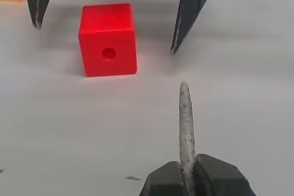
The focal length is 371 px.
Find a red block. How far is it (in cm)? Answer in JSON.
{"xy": [108, 39], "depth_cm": 19.1}
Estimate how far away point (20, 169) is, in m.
0.166
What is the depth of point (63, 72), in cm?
21.1
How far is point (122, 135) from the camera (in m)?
0.178
